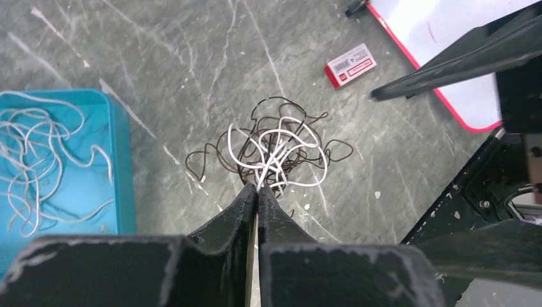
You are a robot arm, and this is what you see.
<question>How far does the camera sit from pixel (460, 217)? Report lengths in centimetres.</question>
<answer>41.6</answer>
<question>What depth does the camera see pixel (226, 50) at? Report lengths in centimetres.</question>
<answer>37.3</answer>
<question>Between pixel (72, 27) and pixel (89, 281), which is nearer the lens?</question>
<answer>pixel (89, 281)</answer>
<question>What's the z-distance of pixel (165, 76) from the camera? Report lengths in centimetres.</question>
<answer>35.4</answer>
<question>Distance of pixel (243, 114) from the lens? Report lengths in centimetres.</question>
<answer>36.8</answer>
